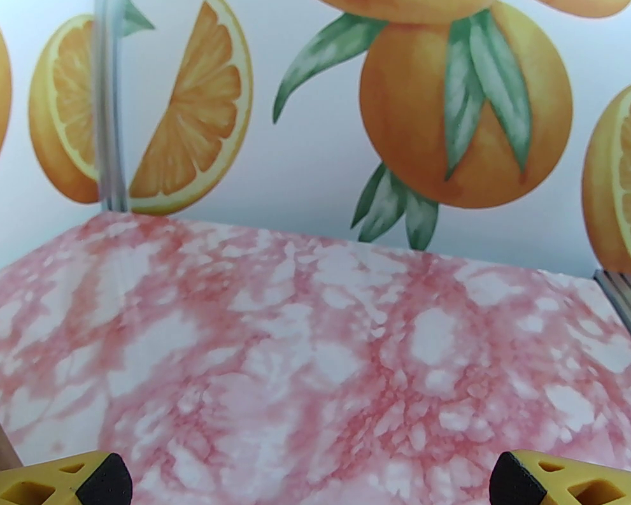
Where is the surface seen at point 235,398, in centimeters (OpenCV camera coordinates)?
(-5.2, 9.4, 26.5)

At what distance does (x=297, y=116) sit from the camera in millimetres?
530

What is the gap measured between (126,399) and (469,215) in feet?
1.451

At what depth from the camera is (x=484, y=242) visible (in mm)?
528

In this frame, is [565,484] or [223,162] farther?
[223,162]

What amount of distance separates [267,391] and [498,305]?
0.244m

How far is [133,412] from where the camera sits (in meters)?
0.242

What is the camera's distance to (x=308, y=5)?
469mm

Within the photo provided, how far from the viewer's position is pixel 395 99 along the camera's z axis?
491 millimetres

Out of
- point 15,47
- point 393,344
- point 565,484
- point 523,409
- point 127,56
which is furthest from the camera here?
point 127,56

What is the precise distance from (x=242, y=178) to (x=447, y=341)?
0.366 meters

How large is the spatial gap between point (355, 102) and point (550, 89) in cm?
24.7

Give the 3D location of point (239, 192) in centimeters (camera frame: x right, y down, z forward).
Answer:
(-10.5, -8.3, 59.0)

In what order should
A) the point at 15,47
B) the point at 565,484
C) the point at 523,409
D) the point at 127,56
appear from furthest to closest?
the point at 127,56
the point at 15,47
the point at 523,409
the point at 565,484

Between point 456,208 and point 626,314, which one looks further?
point 456,208

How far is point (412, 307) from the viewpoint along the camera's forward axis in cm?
38.4

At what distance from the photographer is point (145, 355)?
29.8 centimetres

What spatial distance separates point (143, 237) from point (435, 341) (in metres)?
0.367

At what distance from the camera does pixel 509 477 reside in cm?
8.1

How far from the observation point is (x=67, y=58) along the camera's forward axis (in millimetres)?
475

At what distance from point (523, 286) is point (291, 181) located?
0.320 meters

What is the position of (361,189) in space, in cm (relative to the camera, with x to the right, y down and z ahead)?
(5.9, -8.0, 54.6)

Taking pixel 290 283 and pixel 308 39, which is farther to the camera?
pixel 308 39
